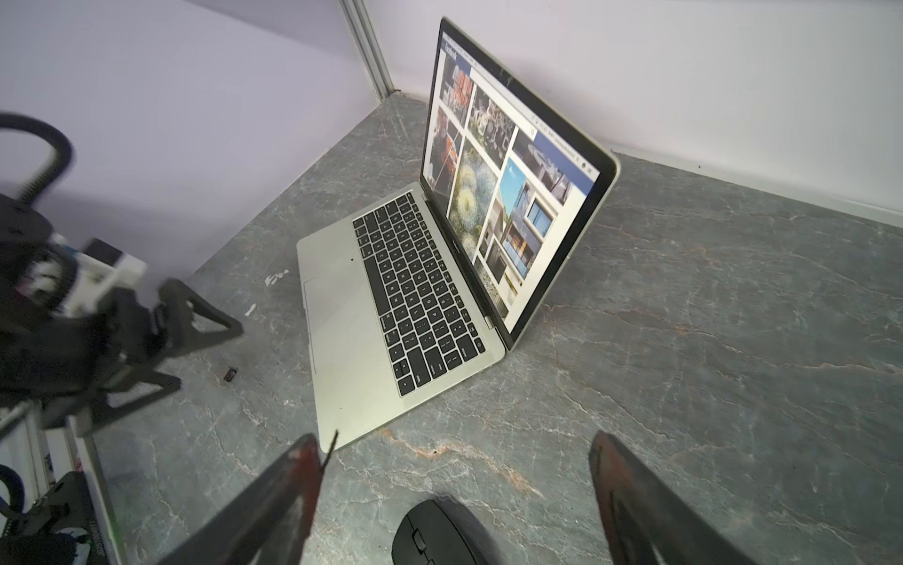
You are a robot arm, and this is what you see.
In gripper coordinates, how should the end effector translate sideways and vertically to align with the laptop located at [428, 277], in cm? The gripper should go 3.6cm to the left and 9.8cm down.
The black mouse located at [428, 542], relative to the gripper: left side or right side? Left.
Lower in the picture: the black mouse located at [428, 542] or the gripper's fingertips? The black mouse located at [428, 542] is lower in the picture.
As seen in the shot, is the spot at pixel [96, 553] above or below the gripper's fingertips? In the shot, the spot at pixel [96, 553] is below the gripper's fingertips.
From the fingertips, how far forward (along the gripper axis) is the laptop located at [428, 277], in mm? 302mm forward.
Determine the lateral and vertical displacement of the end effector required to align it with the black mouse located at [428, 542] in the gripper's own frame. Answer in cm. You'd move 2.2cm to the left and 20.5cm down.
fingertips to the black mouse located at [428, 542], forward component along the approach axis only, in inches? Roughly 3.0in ahead of the tips.
